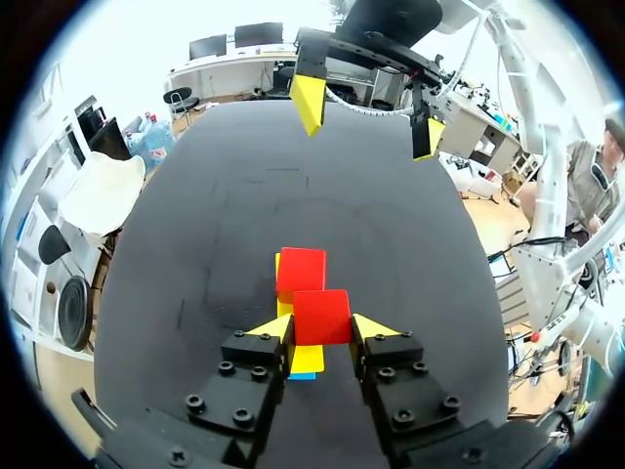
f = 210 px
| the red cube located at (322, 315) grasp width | 1.2 in |
